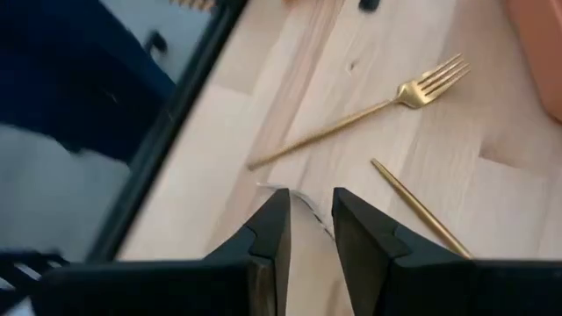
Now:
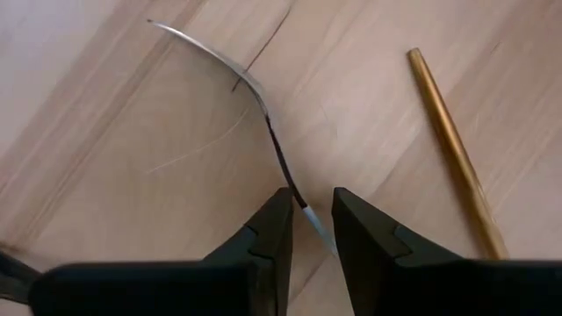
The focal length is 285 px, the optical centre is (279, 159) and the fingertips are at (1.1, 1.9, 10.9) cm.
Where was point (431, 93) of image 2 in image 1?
[389, 177]
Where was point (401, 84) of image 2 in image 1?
[373, 176]
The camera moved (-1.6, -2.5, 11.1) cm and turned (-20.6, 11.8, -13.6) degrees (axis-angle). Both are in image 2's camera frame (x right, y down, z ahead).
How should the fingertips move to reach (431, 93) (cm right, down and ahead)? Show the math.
Match in image 1: (389, 177)
Lens distortion: small
Corrected for the turn = (389, 177) rotated by (20.6, -11.8, 13.6) degrees = (333, 93)
Disparity in x = 333 - 431 = -98 px
Pixels from centre = 333 - 279 = 54 px
Depth = (focal length * move right - pixels from centre * move ahead) / disparity = (285 * (-1.6) - 54 * 11.1) / (-98) = (-456 - 599.4) / (-98) = -1055.4 / (-98) = 10.8 cm
Right of the camera = (x - centre x) * depth / focal length = (431 - 279) * 10.8 / 285 = 5.8 cm
Down from the camera = (y - centre y) * depth / focal length = (93 - 159) * 10.8 / 285 = -2.5 cm
From the fingertips = (right, down, depth) - fingertips = (5.8, -2.5, 10.8) - (1.1, 1.9, 10.9) = (4.7, -4.4, -0.1) cm
Between the fingers? no
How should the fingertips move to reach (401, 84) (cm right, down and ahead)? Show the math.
Match in image 1: (373, 176)
Lens distortion: small
Corrected for the turn = (373, 176) rotated by (20.6, -11.8, 13.6) degrees = (319, 88)
Disparity in x = 319 - 401 = -82 px
Pixels from centre = 319 - 279 = 40 px
Depth = (focal length * move right - pixels from centre * move ahead) / disparity = (285 * (-1.6) - 40 * 11.1) / (-82) = (-456 - 444) / (-82) = -900 / (-82) = 11.0 cm
Right of the camera = (x - centre x) * depth / focal length = (401 - 279) * 11.0 / 285 = 4.7 cm
Down from the camera = (y - centre y) * depth / focal length = (84 - 159) * 11.0 / 285 = -2.9 cm
From the fingertips = (right, down, depth) - fingertips = (4.7, -2.9, 11.0) - (1.1, 1.9, 10.9) = (3.6, -4.8, 0.1) cm
Between the fingers? no
